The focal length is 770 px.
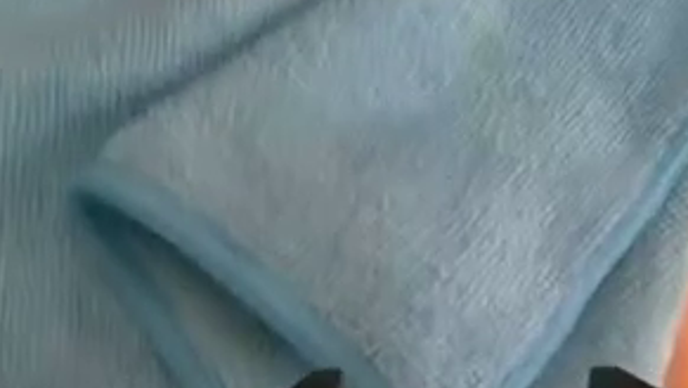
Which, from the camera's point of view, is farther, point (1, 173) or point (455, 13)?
point (455, 13)

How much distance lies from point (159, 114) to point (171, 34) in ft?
0.079

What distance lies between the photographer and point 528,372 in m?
0.131

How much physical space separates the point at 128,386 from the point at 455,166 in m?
0.071

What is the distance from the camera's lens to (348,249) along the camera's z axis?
0.441 feet

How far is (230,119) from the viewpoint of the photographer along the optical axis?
14.4 centimetres

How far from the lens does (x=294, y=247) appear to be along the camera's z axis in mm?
133

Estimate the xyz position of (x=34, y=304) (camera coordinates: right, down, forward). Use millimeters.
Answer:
(-52, 19, 132)

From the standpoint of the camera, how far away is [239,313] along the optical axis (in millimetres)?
133

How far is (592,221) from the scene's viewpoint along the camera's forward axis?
14.6cm

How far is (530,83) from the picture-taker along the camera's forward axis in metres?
0.160

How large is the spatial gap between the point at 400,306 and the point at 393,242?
12mm

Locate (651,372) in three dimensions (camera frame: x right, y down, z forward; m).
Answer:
(0.058, 0.033, 0.138)

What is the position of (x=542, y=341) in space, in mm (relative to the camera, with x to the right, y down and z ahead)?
(36, 26, 134)

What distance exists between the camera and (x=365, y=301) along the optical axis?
0.130 meters

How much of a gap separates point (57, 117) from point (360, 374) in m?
0.074

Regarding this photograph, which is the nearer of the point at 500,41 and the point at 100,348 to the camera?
the point at 100,348

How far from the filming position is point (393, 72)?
0.155m

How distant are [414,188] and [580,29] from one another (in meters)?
0.059

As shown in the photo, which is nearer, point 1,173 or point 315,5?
point 1,173

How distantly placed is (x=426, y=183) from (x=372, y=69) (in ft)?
0.088
